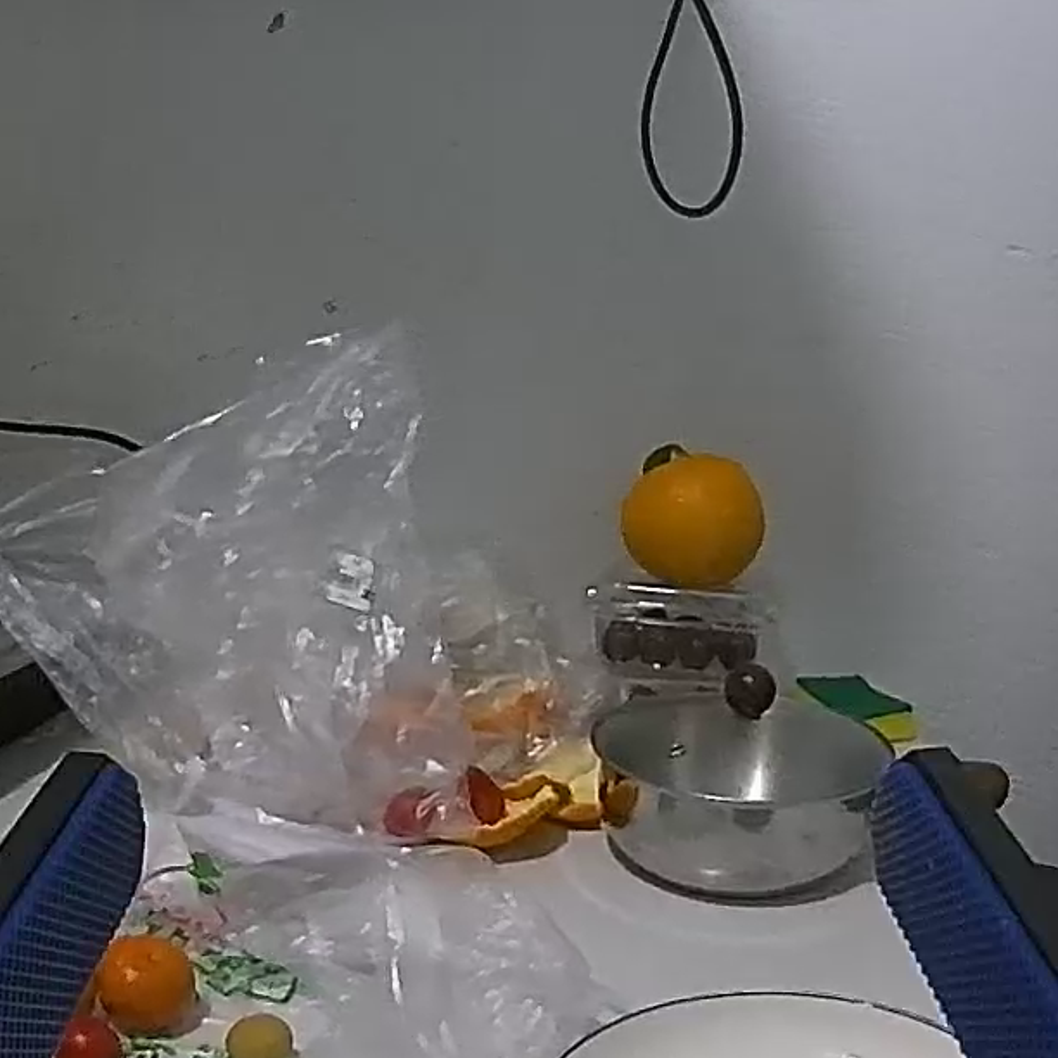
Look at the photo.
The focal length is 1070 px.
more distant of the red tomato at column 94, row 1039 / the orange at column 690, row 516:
the orange
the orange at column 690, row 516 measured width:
9.6 centimeters
